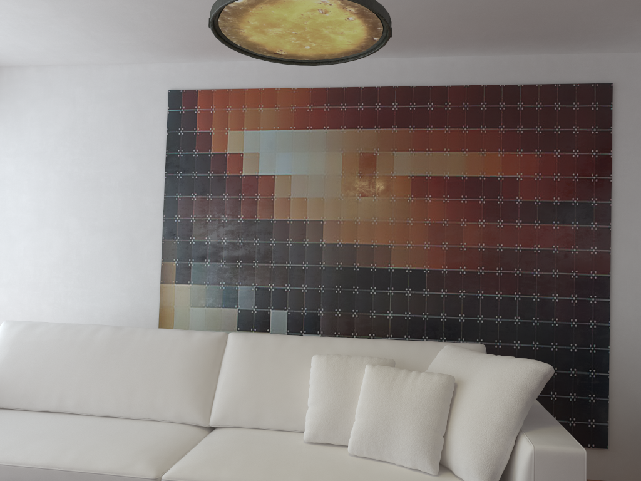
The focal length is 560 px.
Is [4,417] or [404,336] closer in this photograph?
[4,417]

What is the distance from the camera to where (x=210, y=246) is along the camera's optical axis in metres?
3.60

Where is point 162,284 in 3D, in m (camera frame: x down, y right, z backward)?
(0.29, -1.04, -3.64)

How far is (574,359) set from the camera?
3.25 metres

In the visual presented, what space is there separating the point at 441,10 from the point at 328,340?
5.80 ft

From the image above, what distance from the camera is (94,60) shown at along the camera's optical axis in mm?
3705

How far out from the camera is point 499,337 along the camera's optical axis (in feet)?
10.9

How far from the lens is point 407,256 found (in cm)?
342

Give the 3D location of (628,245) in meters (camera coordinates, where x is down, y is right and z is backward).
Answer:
(0.03, 1.80, -3.24)

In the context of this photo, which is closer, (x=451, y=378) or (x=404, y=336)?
(x=451, y=378)

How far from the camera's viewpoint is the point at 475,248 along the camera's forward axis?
336 cm

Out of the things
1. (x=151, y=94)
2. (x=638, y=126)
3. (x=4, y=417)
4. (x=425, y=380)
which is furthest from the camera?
(x=151, y=94)

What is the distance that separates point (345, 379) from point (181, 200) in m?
1.79

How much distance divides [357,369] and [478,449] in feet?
2.11

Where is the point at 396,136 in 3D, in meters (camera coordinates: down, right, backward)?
(-0.65, 0.47, -3.45)

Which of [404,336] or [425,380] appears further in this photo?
[404,336]

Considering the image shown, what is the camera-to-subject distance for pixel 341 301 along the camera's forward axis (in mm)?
3463

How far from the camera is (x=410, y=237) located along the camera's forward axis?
3417 millimetres

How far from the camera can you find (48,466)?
2183mm

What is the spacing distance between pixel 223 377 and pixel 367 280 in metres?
1.13

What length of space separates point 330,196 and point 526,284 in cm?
129

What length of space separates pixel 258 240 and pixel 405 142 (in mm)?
1109

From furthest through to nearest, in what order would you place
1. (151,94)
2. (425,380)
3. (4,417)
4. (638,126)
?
(151,94), (638,126), (4,417), (425,380)
